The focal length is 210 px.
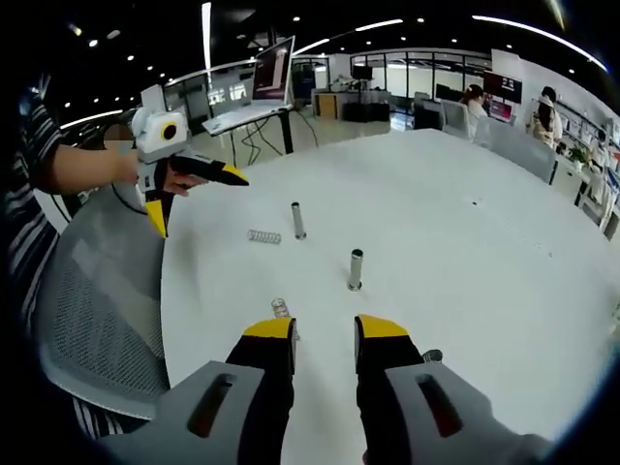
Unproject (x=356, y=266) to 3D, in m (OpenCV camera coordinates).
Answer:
(0.039, 0.038, 0.203)

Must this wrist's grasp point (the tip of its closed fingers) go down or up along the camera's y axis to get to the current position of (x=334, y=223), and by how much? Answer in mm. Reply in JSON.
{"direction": "up", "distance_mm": 72}

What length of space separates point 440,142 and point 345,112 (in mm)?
4413

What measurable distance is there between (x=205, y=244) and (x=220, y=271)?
78 mm

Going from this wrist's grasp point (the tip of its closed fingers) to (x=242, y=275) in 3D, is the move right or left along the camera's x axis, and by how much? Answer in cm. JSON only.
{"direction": "left", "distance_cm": 10.3}

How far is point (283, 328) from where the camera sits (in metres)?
0.09

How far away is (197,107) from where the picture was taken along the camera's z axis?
146.92 inches

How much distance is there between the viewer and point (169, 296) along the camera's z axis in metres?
0.23

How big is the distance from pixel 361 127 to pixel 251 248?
14.463ft

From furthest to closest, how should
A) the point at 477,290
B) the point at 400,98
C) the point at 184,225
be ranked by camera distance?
the point at 400,98 → the point at 184,225 → the point at 477,290

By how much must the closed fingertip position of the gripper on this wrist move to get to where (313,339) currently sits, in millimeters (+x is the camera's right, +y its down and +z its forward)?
(-8, 48, 60)

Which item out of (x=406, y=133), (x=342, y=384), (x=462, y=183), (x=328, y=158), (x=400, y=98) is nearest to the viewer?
(x=342, y=384)

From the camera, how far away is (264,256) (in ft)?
0.92

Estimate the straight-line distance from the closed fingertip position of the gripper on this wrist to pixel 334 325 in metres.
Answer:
0.08

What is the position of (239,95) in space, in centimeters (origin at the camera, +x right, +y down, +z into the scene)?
(-190.0, -330.0, 399.6)

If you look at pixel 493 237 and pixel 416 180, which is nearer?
pixel 493 237

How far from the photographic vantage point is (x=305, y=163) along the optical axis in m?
0.54

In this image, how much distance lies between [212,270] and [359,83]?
538.0 centimetres

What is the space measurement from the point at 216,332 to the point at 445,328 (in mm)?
253

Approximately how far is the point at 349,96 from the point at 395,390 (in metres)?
5.19

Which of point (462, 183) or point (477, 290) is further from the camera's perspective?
point (462, 183)

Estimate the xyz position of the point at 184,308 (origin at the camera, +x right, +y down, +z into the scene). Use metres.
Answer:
(-0.174, 0.104, 0.214)

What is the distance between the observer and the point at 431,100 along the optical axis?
10.838 feet

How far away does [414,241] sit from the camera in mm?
279

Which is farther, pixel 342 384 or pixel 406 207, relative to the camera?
pixel 406 207

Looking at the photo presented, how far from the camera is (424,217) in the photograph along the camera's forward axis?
0.32 meters

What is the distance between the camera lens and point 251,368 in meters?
0.06
